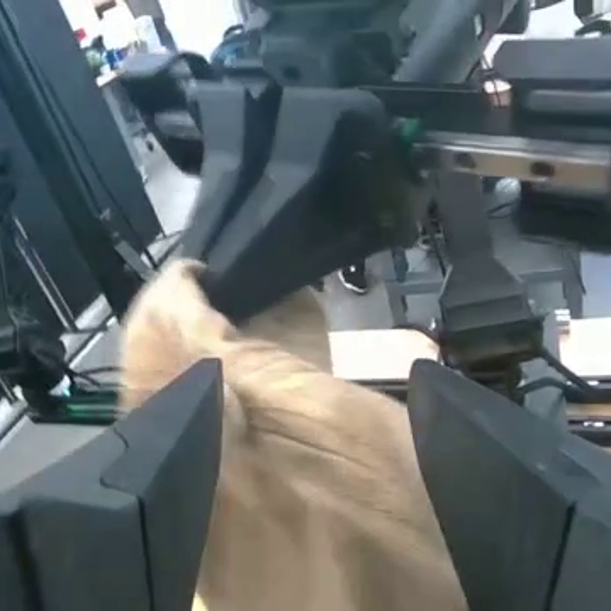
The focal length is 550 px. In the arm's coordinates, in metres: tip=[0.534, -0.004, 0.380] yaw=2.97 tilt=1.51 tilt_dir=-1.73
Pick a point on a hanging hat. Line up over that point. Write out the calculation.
Hanging hat: at (297, 459)
Spot straight below the gripper: below the picture
Gap right in the picture ≈ -0.008 m
Gap up in the picture ≈ 0.014 m
Picture right, in the arm's axes = (cos(yaw), sin(yaw)) = (cos(2.97), sin(2.97)) = (-0.985, 0.171)
Picture up, in the arm's axes = (-sin(yaw), cos(yaw)) = (-0.171, -0.985)
Move = gap right * picture right + gap up * picture up = -0.008 * (-0.985, 0.171) + 0.014 * (-0.171, -0.985) = (0.005, -0.015) m
Target = tip + move = (0.534, -0.004) + (0.005, -0.015) = (0.539, -0.019) m
Length of the move = sqrt(0.005^2 + (-0.015)^2) = 0.016 m
Lined up already (within 0.02 m)? 0.016 < 0.02, so yes
